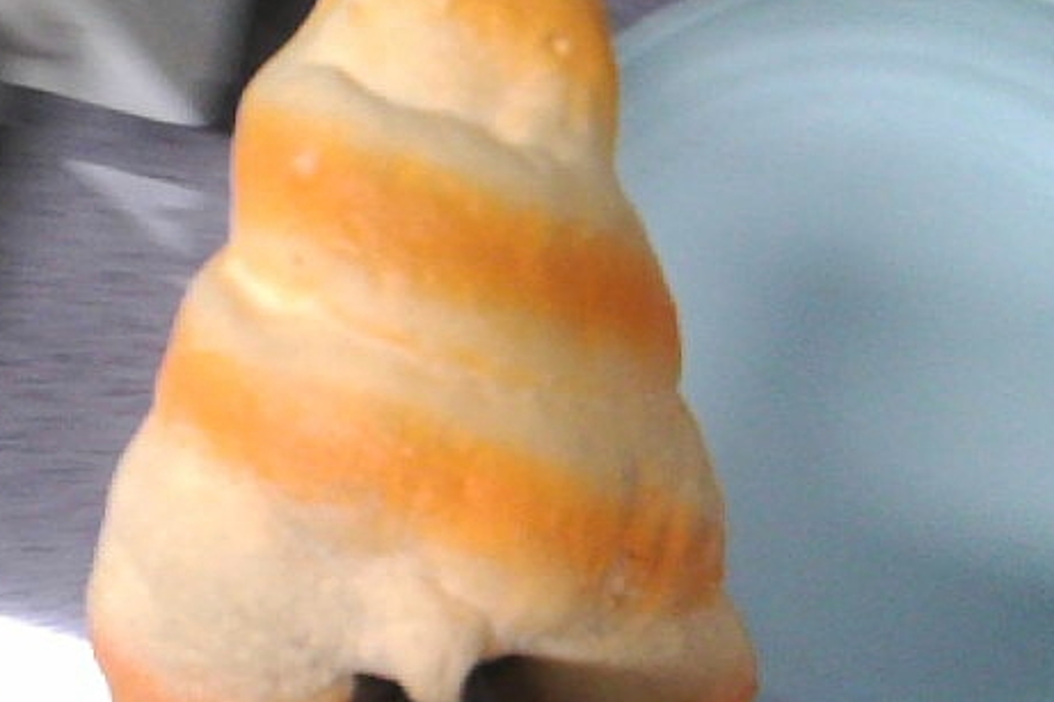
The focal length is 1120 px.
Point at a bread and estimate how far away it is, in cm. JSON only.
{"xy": [419, 353], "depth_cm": 10.4}
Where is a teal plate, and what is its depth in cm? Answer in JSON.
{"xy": [899, 399], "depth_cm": 26.7}
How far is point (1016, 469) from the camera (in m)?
0.263
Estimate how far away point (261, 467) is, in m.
0.104
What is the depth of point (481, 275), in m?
0.105
